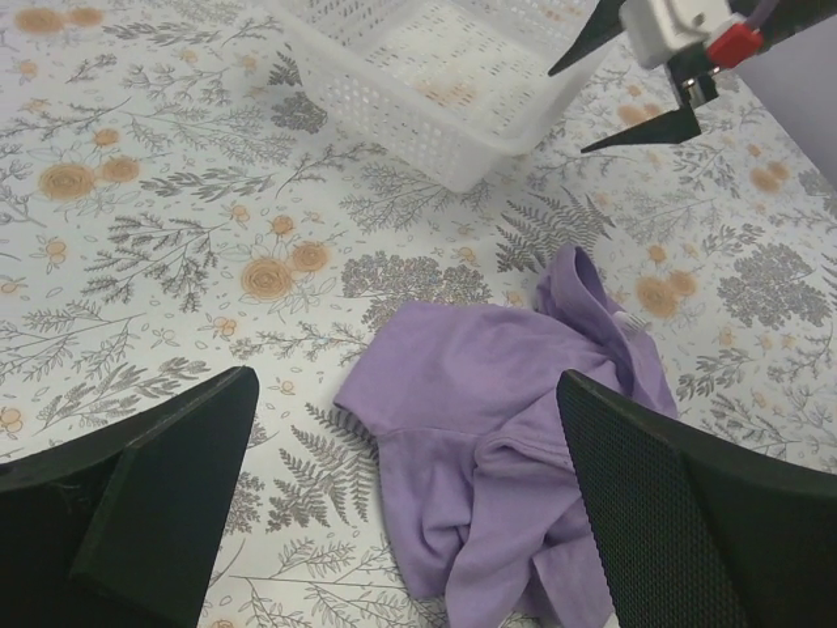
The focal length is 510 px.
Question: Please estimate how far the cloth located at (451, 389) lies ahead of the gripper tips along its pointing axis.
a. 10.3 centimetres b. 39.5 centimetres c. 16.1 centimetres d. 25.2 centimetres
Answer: a.

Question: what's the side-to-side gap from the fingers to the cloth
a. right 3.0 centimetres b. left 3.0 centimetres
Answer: a.

